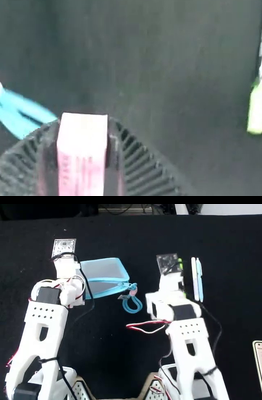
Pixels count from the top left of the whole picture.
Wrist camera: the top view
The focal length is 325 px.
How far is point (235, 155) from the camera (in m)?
0.210
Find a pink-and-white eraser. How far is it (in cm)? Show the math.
Location: (82, 174)
Opposite edges: (57, 182), (103, 184)
Size in the image = √((103 − 57)² + (184 − 182)²) = 46 px
Physical size ≈ 1.7 cm
Distance = focal length × physical size ÷ size in the image = 325 × 1.7 ÷ 46 = 12.0 cm
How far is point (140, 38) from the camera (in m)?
0.221
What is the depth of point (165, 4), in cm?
22.3
